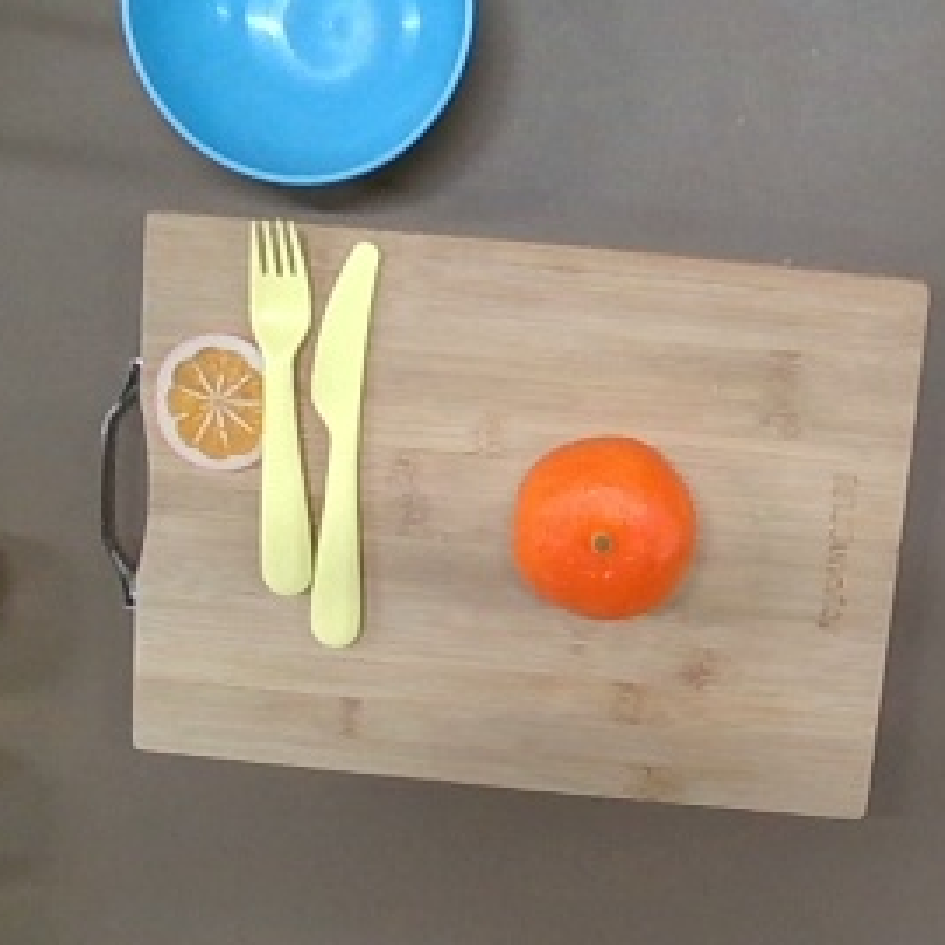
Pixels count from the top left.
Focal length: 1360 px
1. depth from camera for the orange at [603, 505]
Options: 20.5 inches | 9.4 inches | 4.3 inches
20.5 inches
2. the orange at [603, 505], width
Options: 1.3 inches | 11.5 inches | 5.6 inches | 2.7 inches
2.7 inches
